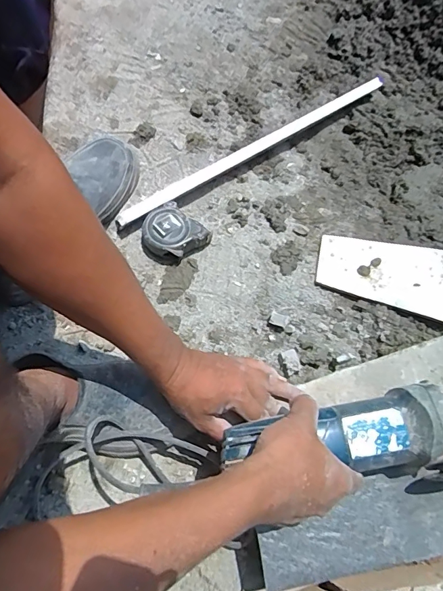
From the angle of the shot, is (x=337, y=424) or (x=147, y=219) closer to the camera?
(x=337, y=424)

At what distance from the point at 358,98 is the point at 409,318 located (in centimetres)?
38.0

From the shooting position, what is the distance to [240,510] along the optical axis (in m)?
0.29

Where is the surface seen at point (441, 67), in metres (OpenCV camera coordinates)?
(0.378, -0.392, 0.733)

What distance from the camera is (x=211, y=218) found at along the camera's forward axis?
0.63 m

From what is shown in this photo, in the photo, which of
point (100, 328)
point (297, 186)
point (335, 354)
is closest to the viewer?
point (100, 328)

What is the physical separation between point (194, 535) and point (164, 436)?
0.22 meters

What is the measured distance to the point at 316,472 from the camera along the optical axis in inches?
12.99

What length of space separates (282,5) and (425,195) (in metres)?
0.46

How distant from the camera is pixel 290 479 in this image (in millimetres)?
316

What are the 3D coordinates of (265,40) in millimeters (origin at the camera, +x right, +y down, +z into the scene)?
(77, -443, 749)

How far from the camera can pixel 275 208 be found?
64.8 centimetres

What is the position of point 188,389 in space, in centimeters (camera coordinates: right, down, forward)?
(-3.3, 9.3, 42.4)

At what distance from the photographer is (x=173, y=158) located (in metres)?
0.66

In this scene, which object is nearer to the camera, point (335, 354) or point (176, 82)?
point (335, 354)

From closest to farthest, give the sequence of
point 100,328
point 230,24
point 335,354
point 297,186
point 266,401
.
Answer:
point 100,328 → point 266,401 → point 335,354 → point 297,186 → point 230,24

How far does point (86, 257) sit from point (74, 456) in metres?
0.32

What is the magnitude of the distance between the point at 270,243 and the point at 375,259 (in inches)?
5.90

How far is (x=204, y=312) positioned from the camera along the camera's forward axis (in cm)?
58.3

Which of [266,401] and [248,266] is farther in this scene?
[248,266]

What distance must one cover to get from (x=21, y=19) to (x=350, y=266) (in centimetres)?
46.0

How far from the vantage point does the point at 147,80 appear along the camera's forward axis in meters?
0.69

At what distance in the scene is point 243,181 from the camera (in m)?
0.66
